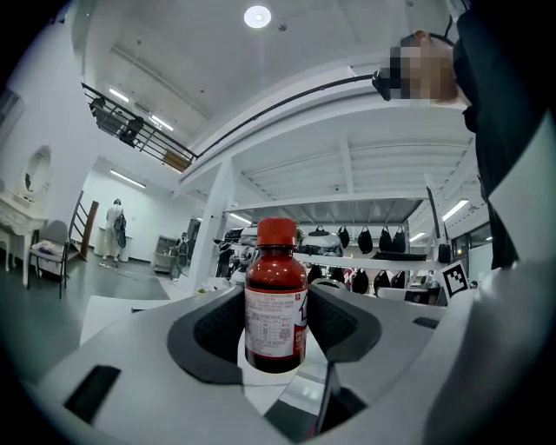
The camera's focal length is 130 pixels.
> Please report the distance between the lens and point column 274, row 248. No need to be exact.
9 centimeters
> what's the real distance point column 314, row 251 to point column 350, row 215
No need to be exact.
55 centimeters
> Along the viewing direction, how far away is point column 175, row 230? No need to be exact.
402 centimeters
